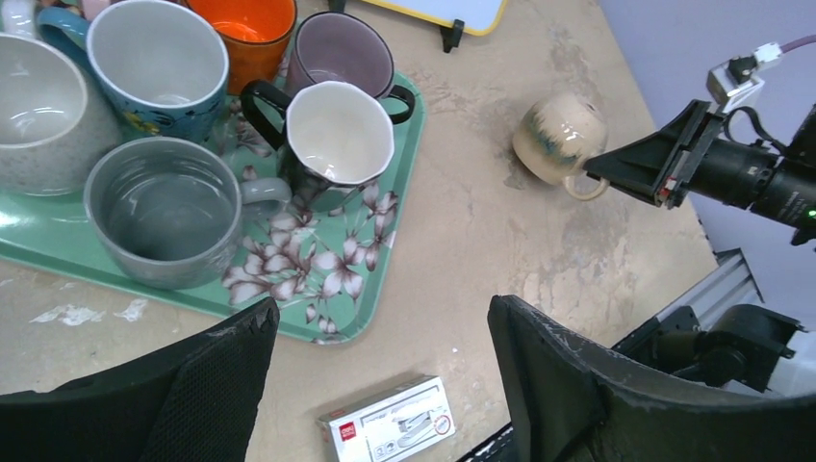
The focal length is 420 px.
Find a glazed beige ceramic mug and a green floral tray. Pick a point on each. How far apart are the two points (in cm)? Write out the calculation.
Glazed beige ceramic mug: pixel (559, 137), depth ≈ 46.0 cm
Green floral tray: pixel (310, 262), depth ≈ 38.8 cm
Gap across the image ≈ 29.2 cm
Depth gap = 46.0 − 38.8 = 7.2 cm
Distance = √(gap across the image² + depth gap²) = √(29.2² + 7.2²) = 30.1 cm
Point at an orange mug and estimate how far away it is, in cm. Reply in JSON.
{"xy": [253, 23], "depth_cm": 39.7}
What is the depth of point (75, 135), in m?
0.259
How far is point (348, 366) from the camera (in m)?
0.386
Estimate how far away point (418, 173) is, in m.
0.469
